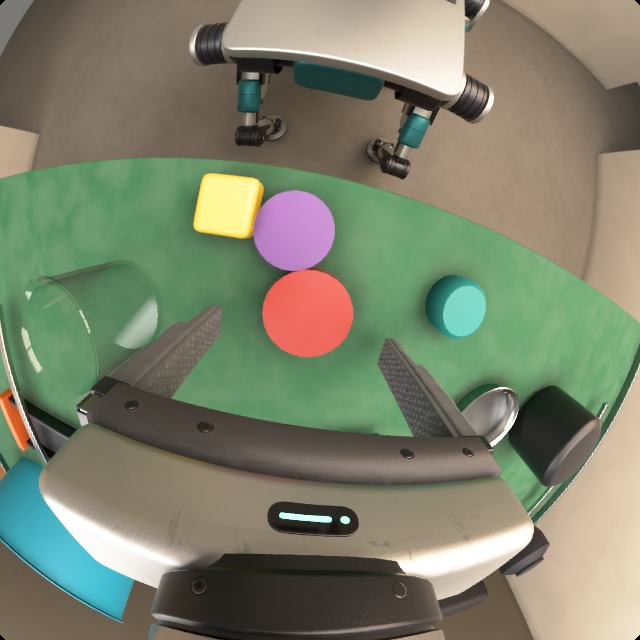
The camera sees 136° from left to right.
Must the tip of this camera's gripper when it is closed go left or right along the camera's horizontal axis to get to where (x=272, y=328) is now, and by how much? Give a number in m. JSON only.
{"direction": "left", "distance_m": 0.023}

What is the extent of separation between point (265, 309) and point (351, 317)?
0.07 meters

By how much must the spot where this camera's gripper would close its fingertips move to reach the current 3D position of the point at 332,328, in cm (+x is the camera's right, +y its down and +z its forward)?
(2.3, -0.6, 0.3)

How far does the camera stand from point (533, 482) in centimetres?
35.1

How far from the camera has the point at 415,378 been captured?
0.489 feet

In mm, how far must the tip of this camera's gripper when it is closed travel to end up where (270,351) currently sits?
42

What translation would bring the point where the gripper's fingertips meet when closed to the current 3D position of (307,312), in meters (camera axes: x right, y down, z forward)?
(0.004, -0.019, -0.002)

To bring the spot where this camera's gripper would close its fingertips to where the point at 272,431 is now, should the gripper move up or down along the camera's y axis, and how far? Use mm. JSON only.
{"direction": "down", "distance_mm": 18}

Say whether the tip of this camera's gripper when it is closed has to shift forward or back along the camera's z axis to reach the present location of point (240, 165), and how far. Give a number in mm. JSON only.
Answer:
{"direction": "back", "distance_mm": 23}

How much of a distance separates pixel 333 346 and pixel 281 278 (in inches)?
2.66

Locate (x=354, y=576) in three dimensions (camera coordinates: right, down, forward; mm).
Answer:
(5, 40, 28)

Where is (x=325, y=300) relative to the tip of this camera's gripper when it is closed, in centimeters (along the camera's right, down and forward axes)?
(1.8, -2.8, -0.4)

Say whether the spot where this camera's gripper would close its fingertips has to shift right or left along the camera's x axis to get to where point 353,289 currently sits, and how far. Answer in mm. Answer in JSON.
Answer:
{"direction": "right", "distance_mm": 41}

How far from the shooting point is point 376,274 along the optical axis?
217 mm

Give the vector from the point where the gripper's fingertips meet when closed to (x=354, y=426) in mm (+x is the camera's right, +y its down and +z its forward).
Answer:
(49, 97, 56)

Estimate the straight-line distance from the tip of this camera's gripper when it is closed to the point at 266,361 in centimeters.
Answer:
5.1

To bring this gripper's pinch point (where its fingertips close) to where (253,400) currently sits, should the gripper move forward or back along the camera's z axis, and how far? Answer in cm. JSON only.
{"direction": "forward", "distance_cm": 4.2}

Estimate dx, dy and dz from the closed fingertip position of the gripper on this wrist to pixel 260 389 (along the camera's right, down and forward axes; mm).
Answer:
(-42, 52, 38)

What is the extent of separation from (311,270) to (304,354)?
0.07 meters

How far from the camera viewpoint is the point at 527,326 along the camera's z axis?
24.0cm
